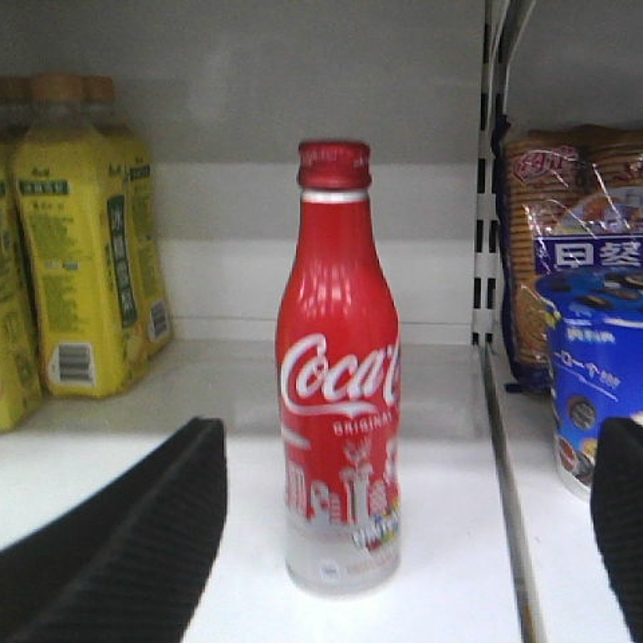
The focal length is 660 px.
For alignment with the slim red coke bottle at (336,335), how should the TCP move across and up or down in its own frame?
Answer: 27 millimetres to the left / 32 millimetres down
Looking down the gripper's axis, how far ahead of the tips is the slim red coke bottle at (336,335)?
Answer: 128 millimetres
